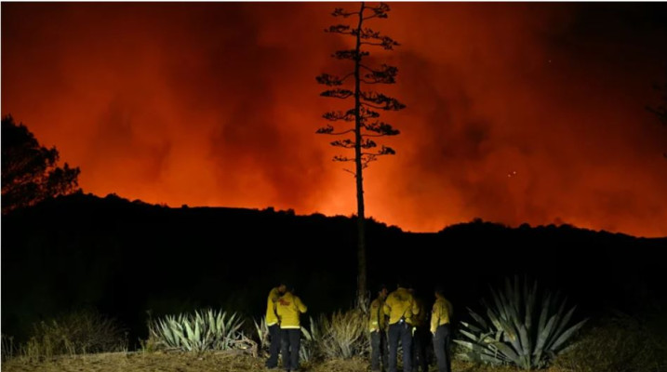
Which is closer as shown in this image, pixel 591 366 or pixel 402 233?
pixel 591 366

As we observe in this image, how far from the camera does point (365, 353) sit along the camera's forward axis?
1838cm

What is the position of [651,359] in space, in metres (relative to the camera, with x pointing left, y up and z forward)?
(-5.89, -3.21, 16.31)

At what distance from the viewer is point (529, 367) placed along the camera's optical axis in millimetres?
16812

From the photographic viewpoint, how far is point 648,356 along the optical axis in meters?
16.2

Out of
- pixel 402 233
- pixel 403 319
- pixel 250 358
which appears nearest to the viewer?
pixel 403 319

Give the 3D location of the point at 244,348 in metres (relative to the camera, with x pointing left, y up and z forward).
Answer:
(1.91, -3.48, 18.89)

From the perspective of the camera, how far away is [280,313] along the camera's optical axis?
15930mm

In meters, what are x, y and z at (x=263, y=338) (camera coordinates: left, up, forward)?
(1.50, -3.26, 18.91)

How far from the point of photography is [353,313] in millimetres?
19391

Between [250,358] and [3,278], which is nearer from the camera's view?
[250,358]

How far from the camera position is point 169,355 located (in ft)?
60.1

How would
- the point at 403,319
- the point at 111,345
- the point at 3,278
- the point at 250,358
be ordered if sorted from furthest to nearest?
the point at 3,278 > the point at 111,345 > the point at 250,358 > the point at 403,319

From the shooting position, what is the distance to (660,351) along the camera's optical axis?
16.6 m

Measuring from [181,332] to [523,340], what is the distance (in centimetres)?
734

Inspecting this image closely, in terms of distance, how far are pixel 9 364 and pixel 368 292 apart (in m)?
12.1

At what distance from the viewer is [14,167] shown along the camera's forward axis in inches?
1614

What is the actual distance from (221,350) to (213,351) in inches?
8.1

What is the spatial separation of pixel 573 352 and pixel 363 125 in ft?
44.9

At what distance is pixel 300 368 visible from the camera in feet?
55.3

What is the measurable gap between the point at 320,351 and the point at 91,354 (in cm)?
478

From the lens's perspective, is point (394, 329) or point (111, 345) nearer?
point (394, 329)

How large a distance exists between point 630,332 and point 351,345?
5.61 m
